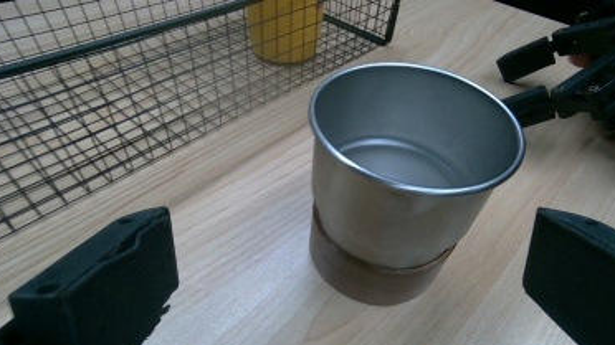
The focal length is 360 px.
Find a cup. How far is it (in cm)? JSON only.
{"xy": [420, 144], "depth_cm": 17.4}
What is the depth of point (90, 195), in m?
0.205
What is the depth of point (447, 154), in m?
0.168
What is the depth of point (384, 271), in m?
0.148
